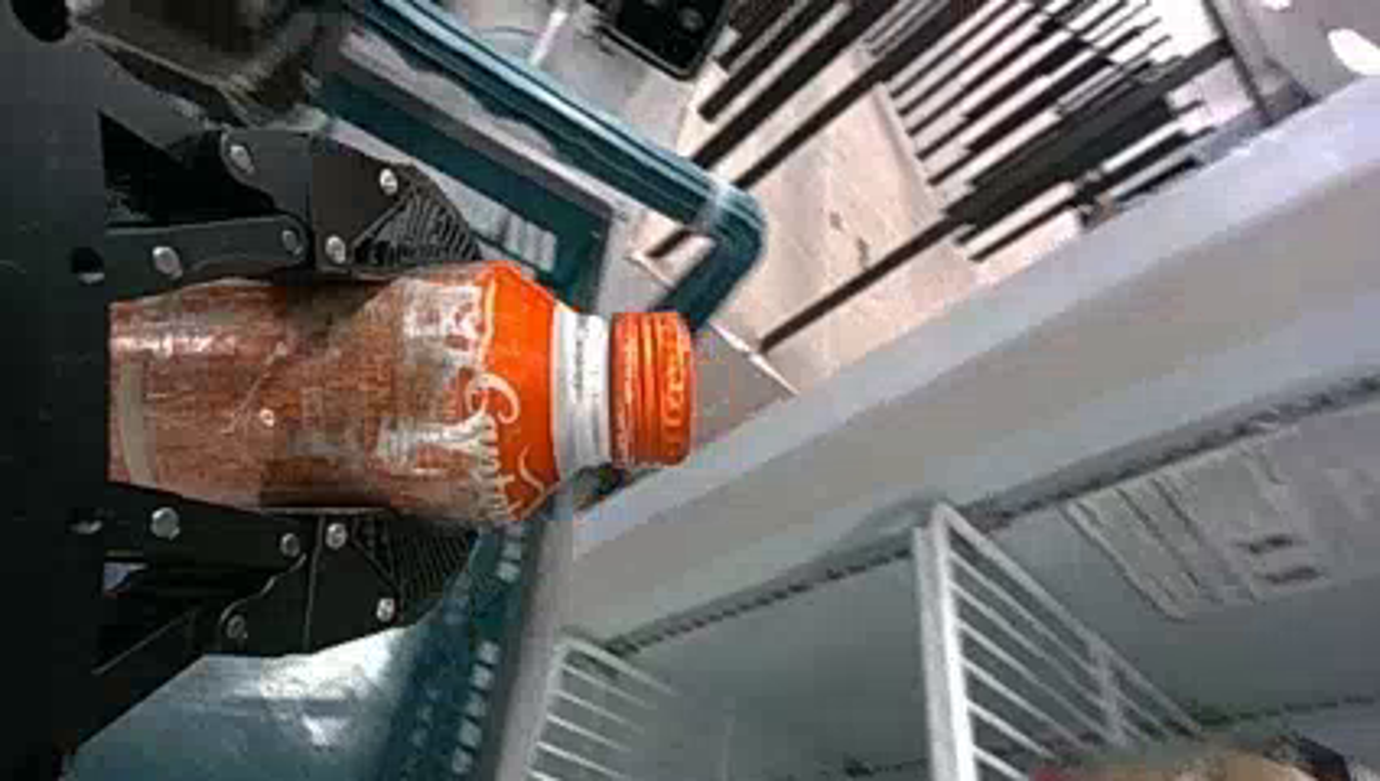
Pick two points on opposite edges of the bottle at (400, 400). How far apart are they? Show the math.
Physical size ≈ 4.8 cm
Edge pixels: (400, 281), (400, 509)
Size in the image = 509 − 281 = 228 px
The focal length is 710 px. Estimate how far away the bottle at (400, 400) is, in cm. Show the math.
Distance from the camera = focal length × physical size ÷ size in the image = 710 × 4.8 ÷ 228 = 14.9 cm
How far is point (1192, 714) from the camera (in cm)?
45.4
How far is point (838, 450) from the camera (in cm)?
33.1
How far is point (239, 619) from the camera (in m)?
0.112
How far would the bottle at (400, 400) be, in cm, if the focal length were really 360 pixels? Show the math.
Distance from the camera = focal length × physical size ÷ size in the image = 360 × 4.8 ÷ 228 = 7.6 cm
